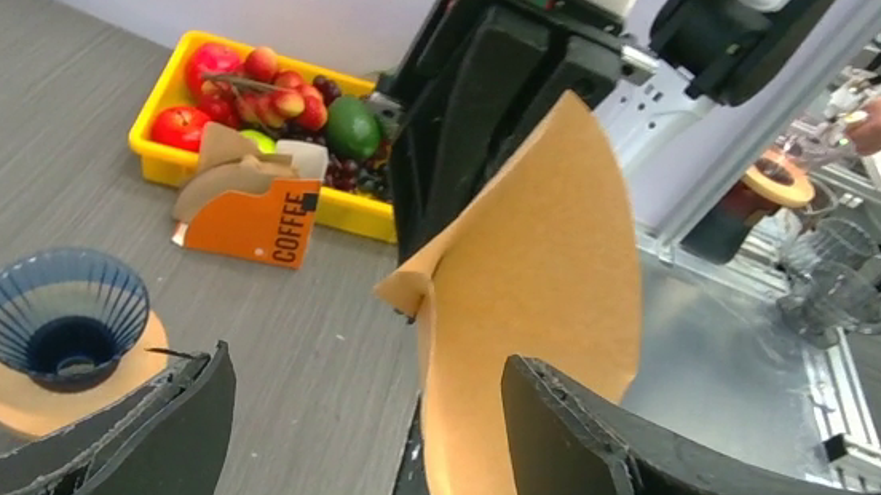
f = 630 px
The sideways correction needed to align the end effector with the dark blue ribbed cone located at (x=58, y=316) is twenty-one centimetres to the left.
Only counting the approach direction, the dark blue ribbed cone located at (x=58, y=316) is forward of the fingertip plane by seventeen centimetres.
